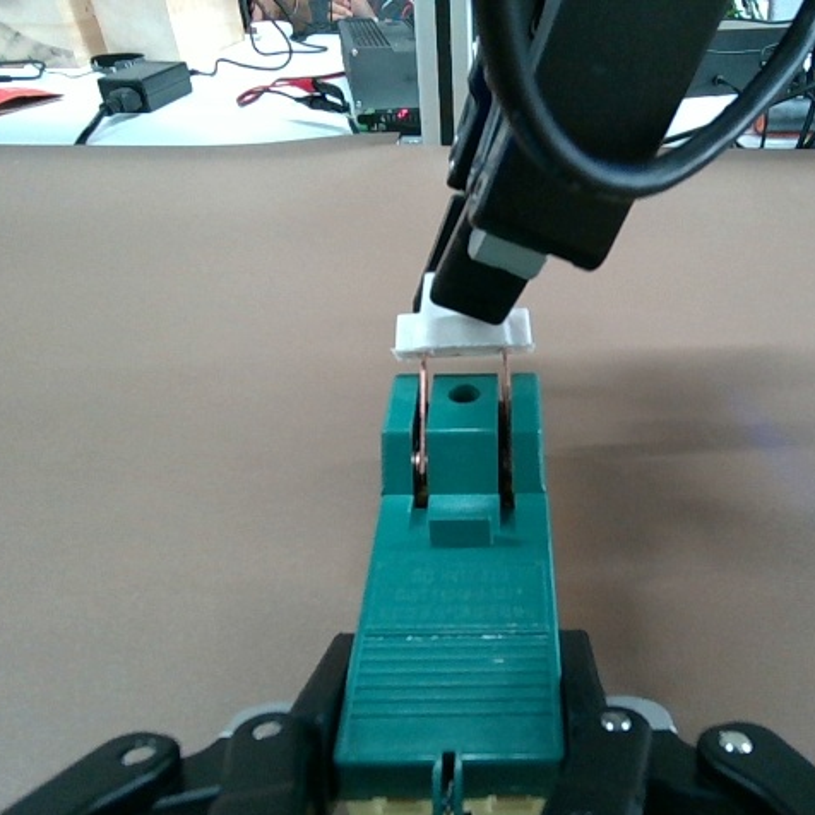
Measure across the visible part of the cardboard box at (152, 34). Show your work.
Real size ≈ 19.8 cm
Opposite edges: (103, 34), (243, 34)
Size in the image = 243 - 103 = 140 px
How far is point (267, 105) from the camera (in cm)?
65.0
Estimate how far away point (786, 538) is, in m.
0.201
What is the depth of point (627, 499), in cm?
21.5
